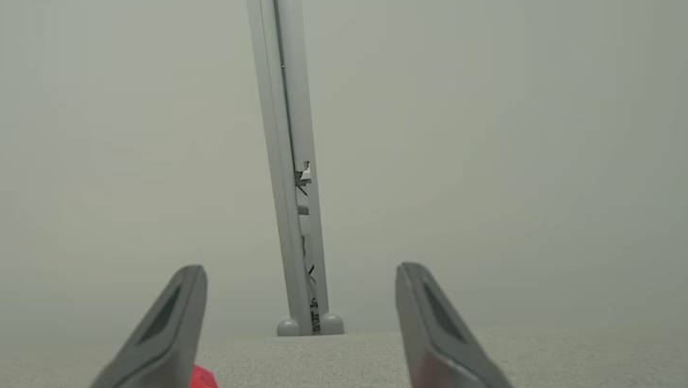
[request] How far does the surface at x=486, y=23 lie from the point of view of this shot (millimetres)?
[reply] 666 mm
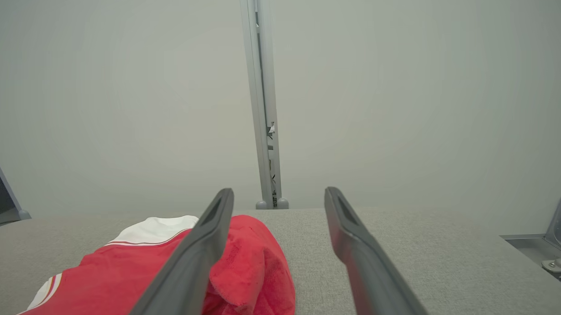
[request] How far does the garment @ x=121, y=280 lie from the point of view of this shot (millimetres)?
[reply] 246 mm
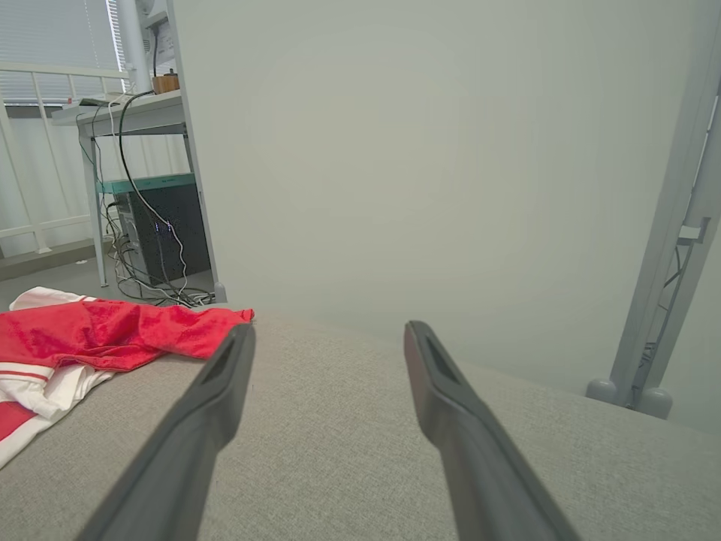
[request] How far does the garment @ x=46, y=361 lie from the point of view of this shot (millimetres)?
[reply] 339 mm
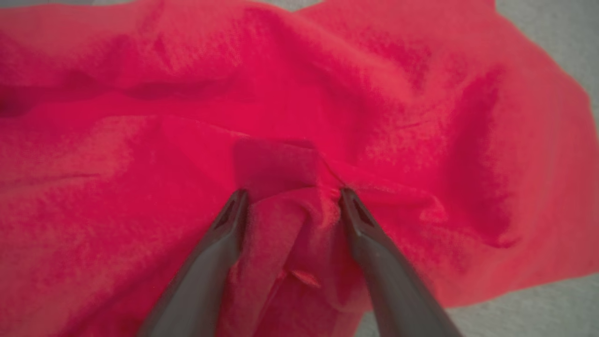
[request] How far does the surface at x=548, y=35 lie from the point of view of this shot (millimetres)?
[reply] 137 mm
